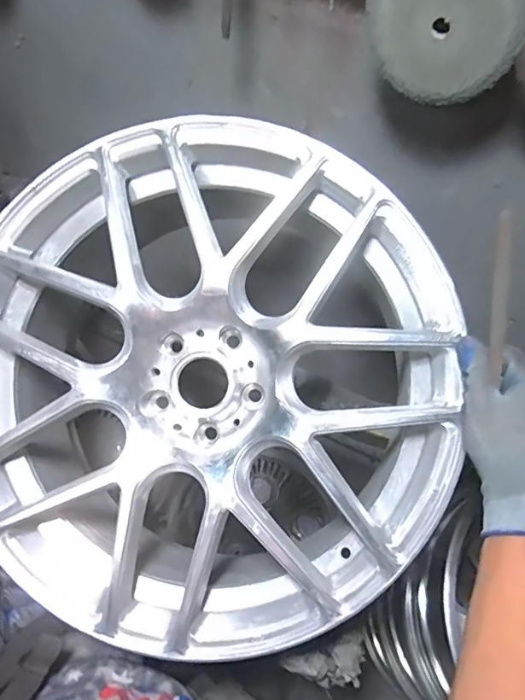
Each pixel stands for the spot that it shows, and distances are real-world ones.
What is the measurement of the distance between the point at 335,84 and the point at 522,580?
52.8 centimetres

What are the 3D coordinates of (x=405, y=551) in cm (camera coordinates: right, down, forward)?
(13.3, 18.7, 43.3)

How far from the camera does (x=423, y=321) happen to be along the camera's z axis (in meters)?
0.474

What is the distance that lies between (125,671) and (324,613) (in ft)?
0.769

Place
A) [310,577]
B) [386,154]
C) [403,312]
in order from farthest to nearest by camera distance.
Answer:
[386,154] > [403,312] > [310,577]

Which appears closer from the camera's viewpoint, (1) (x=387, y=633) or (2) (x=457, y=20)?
(2) (x=457, y=20)

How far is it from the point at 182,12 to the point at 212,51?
4.9 cm

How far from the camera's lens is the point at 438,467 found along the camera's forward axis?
44.1 cm

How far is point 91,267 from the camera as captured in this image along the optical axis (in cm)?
56.2

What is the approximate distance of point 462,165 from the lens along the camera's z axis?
22.34 inches

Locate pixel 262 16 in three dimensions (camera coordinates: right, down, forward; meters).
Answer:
(0.000, -0.347, 0.512)

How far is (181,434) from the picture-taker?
50.4cm

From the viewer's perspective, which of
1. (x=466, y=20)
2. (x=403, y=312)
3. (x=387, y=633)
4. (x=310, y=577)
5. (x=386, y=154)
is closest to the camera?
(x=466, y=20)

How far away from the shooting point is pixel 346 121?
23.23 inches

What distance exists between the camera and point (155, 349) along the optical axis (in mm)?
506

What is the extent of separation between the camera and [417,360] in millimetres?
487

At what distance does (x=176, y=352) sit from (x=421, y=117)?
1.239 ft

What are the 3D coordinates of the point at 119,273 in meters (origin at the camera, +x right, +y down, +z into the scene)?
(-0.145, -0.076, 0.487)

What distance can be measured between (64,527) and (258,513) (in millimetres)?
238

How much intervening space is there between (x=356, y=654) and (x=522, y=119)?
609 millimetres

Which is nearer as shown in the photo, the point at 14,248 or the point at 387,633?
the point at 14,248

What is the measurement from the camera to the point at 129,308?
0.491m
